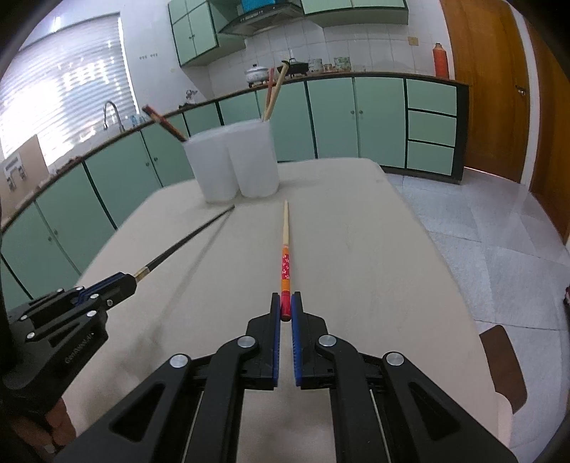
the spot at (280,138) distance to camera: 173.8 centimetres
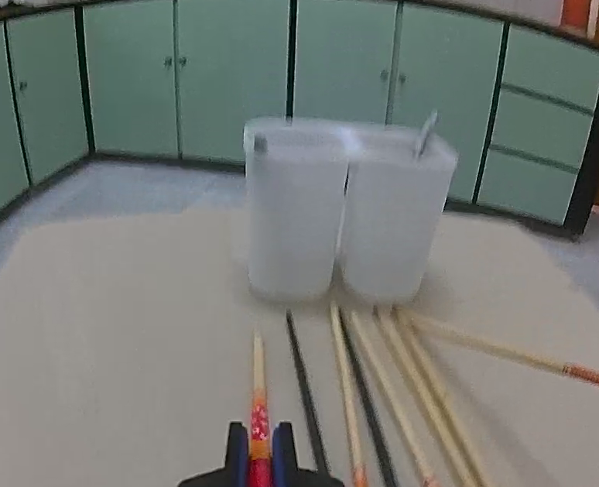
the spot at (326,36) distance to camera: 157.7 centimetres
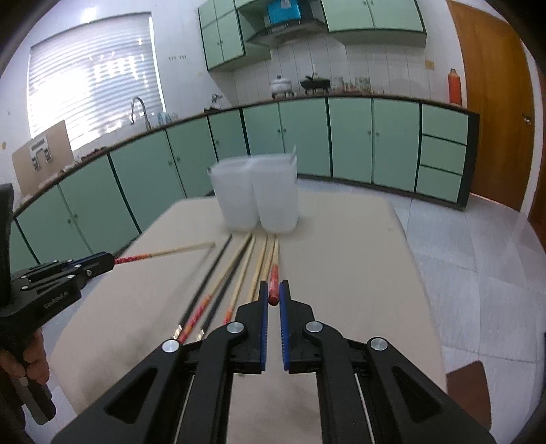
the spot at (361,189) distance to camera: 158.4 centimetres
